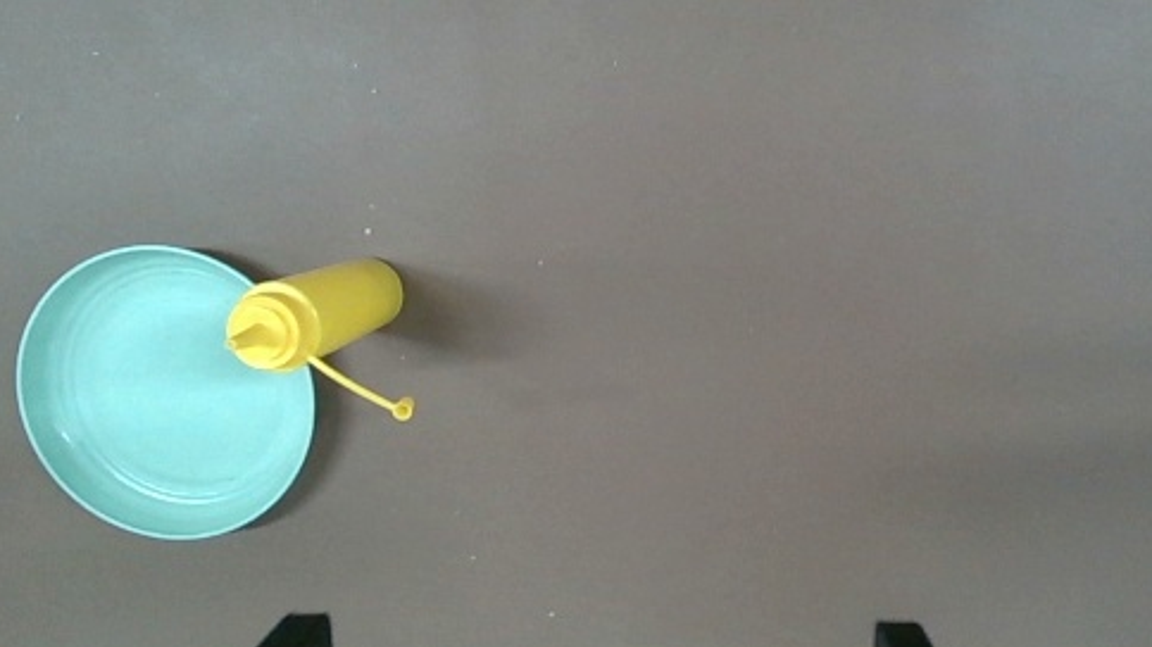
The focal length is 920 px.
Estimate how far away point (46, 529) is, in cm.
64.5
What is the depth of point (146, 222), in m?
0.608
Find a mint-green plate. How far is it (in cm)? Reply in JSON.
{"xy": [172, 438], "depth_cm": 62.4}
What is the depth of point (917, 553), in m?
0.626
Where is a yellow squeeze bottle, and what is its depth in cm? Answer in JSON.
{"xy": [289, 324], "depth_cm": 46.9}
